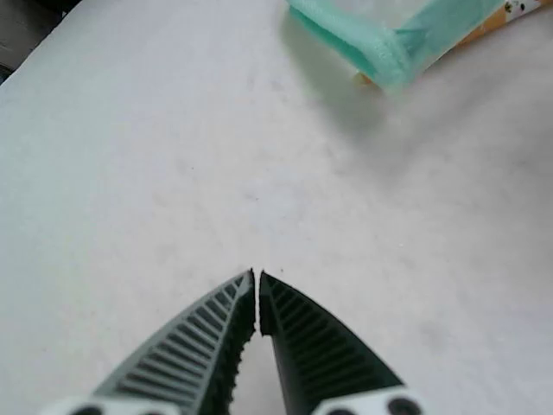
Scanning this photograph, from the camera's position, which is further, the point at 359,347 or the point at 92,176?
the point at 92,176

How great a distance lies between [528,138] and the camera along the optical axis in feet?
0.48

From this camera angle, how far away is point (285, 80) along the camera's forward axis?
22.3 centimetres

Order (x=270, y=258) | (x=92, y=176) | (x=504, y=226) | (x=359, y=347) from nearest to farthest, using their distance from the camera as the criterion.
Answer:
(x=359, y=347), (x=504, y=226), (x=270, y=258), (x=92, y=176)

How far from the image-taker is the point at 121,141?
0.29 metres

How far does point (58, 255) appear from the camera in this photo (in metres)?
0.28

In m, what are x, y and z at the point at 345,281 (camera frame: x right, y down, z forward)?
(0.028, 0.030, 0.160)

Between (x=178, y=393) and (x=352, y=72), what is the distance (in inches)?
6.62

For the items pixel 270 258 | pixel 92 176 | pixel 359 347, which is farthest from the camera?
pixel 92 176

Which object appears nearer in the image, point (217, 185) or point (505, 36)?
point (505, 36)

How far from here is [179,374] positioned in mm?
87

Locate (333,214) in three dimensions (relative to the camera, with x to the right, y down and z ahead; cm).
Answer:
(2.5, 0.3, 17.4)

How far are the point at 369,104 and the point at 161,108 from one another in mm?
158

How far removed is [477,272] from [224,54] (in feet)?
0.68

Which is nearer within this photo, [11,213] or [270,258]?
[270,258]

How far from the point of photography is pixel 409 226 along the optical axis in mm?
155

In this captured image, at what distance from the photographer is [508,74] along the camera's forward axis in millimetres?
158

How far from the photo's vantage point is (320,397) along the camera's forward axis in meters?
0.08

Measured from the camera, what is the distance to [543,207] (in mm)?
134

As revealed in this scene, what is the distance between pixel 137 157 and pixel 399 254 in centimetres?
19.5

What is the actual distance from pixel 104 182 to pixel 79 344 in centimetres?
11.1

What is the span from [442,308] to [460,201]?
0.04 metres

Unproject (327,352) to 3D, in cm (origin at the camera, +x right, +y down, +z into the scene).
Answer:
(1.2, 3.5, 9.4)
